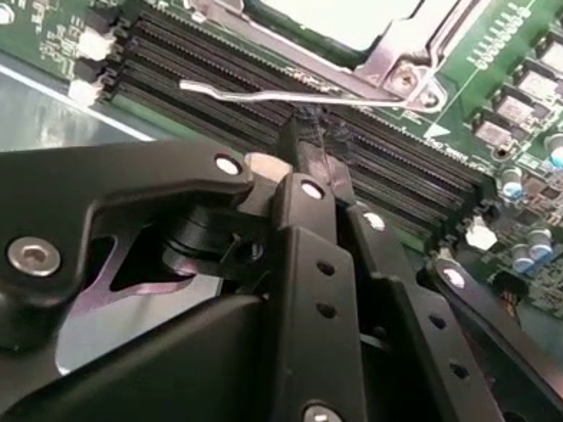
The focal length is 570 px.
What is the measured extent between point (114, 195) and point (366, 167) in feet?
0.446

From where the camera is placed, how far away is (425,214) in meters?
0.218

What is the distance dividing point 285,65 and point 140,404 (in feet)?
0.476

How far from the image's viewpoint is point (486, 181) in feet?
0.661

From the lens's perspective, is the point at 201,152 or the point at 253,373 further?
the point at 201,152

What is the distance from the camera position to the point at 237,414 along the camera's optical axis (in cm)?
6.9

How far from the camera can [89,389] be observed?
6.2 centimetres

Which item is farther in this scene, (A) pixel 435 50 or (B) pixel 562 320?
(B) pixel 562 320

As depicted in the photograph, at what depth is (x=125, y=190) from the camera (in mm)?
90

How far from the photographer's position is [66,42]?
0.202 meters

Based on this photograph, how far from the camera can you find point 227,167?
0.113 meters

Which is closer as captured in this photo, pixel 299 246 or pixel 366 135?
pixel 299 246

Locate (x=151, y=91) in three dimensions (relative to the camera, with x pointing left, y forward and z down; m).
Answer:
(0.047, 0.205, -0.044)

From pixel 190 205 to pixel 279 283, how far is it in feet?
0.090

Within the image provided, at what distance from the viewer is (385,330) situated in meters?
0.096

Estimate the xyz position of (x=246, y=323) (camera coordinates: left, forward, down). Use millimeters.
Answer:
(5, 83, 16)

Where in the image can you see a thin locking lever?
(295, 98)
